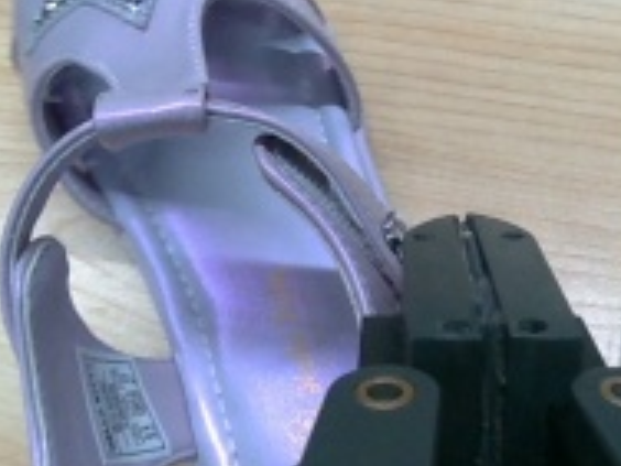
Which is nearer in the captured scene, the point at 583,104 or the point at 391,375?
the point at 391,375

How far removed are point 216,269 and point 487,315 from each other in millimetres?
72

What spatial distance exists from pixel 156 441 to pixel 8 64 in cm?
12.8

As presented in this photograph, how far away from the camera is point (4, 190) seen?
192 millimetres

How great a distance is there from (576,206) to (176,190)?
0.09 m

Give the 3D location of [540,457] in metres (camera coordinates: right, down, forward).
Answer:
(0.026, 0.025, 0.078)

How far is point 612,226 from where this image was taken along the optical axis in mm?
157

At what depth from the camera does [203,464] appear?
0.13m

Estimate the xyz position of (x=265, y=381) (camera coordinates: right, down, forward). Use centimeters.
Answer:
(-0.8, 2.7, 13.4)

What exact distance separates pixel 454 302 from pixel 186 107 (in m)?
0.06

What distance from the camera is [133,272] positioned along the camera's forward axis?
0.17 metres

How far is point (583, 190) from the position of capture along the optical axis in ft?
0.53

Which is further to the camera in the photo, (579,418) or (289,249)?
(289,249)

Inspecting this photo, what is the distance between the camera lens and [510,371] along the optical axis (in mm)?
78

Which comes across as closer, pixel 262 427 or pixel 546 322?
pixel 546 322

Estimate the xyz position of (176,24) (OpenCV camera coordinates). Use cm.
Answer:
(-2.4, -3.8, 13.4)

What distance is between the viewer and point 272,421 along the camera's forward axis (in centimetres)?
13.0

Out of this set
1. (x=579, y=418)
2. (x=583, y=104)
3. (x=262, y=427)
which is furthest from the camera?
(x=583, y=104)

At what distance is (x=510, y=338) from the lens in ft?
0.26

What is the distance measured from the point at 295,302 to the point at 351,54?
0.268ft

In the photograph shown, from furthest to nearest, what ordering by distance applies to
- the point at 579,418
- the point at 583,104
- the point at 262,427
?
the point at 583,104, the point at 262,427, the point at 579,418

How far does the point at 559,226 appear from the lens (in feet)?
0.52

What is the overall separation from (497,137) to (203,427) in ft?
0.32
